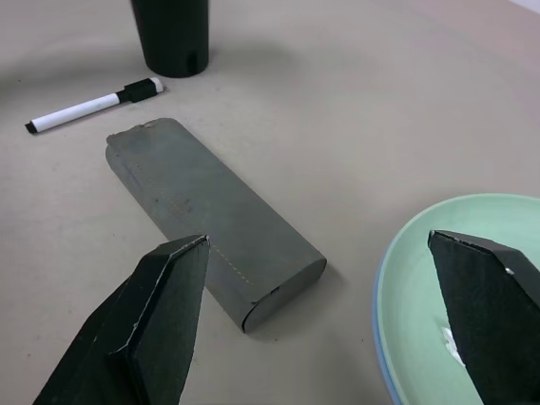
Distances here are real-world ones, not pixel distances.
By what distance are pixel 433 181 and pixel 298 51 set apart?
0.213 meters

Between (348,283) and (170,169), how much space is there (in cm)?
12.6

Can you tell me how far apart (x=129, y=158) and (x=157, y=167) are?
2.0 centimetres

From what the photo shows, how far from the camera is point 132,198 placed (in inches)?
9.83

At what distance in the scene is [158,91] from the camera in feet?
1.086

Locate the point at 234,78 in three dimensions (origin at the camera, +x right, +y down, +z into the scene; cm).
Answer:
(-3.4, -11.8, 36.0)

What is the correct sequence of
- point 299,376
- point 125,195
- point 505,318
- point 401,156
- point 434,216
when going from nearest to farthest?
point 505,318 → point 299,376 → point 434,216 → point 125,195 → point 401,156

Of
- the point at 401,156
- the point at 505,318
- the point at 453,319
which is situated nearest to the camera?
the point at 505,318

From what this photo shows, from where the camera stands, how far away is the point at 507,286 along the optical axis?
0.070 m

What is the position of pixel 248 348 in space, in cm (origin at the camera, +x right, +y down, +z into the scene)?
(-1.1, 7.4, 18.8)

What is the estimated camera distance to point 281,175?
0.894 ft

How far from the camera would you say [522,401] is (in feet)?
0.216

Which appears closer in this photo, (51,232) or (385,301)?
(385,301)

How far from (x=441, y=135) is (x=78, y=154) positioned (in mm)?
293

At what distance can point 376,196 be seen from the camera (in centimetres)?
26.5

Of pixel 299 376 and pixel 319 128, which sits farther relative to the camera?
pixel 319 128

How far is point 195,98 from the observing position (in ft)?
1.091

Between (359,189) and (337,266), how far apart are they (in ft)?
0.227

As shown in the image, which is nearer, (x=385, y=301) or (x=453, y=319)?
(x=453, y=319)

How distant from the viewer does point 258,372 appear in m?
0.181

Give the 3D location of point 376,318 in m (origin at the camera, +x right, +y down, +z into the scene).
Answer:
(0.049, 0.053, 0.170)

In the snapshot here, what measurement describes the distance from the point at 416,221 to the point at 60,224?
0.212 m

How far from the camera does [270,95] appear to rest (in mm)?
344
